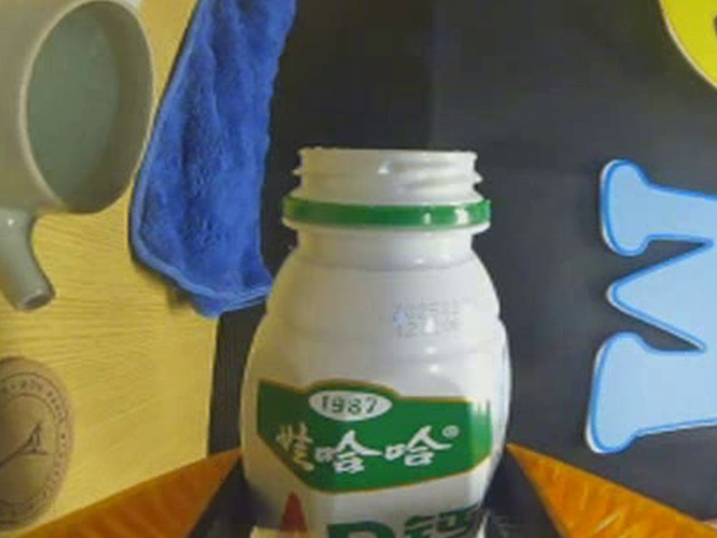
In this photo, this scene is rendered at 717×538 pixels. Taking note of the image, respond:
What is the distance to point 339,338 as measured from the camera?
0.10m

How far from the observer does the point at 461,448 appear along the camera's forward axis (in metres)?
0.11

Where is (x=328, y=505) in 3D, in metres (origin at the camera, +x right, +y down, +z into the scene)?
(-0.006, 0.059, 0.107)

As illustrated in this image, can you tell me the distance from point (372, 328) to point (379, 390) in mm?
14

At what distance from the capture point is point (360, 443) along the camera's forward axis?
0.10 meters

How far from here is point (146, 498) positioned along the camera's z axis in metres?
0.11

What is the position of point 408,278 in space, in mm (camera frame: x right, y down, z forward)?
(10, 2, 106)

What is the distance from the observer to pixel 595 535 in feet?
0.30

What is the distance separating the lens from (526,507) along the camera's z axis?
0.11 m

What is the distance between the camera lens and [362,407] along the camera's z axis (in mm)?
103

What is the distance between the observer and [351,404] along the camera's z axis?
10.3 cm
